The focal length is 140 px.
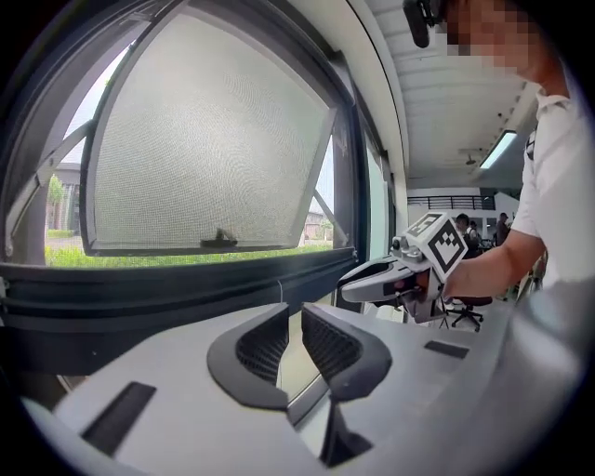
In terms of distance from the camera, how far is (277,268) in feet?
0.744

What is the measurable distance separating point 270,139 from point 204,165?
10.25 inches

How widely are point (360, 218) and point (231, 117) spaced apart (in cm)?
58.3

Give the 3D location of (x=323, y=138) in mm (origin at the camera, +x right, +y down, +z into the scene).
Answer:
(135, -496, 615)

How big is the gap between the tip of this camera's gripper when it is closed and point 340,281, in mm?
126

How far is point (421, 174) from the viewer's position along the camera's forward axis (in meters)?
2.687

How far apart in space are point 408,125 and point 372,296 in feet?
8.479

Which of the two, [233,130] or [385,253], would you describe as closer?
[233,130]

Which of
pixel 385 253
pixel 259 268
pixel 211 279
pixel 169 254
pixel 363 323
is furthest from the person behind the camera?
pixel 385 253

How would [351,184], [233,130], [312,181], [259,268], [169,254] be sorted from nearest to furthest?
[259,268]
[169,254]
[233,130]
[351,184]
[312,181]

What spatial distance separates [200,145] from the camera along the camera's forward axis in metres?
0.317

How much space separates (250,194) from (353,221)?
0.413 meters

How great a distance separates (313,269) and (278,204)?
387 mm

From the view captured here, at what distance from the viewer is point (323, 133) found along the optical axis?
0.609 metres

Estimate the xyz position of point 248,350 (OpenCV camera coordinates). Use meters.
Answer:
(-0.027, 0.064, 0.064)

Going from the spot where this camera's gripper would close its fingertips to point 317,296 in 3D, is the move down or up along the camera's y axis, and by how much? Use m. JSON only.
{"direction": "down", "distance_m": 0.095}

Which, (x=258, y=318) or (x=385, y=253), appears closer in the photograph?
(x=258, y=318)

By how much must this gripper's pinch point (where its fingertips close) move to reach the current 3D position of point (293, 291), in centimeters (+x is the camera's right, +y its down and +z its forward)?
(-1.3, 5.0, 14.2)

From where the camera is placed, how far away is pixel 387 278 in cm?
16.4

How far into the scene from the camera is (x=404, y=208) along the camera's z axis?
243.4cm

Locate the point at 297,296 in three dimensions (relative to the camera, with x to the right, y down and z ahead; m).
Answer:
(0.004, 0.118, 0.265)

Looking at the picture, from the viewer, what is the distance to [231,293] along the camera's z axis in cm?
16.3

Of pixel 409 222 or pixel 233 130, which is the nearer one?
pixel 233 130

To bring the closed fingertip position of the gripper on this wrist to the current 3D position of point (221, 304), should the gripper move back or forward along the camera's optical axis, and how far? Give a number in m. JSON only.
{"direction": "forward", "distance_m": 0.040}

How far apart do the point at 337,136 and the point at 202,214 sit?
686 mm

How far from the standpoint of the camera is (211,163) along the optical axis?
1.184ft

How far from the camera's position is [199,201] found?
375mm
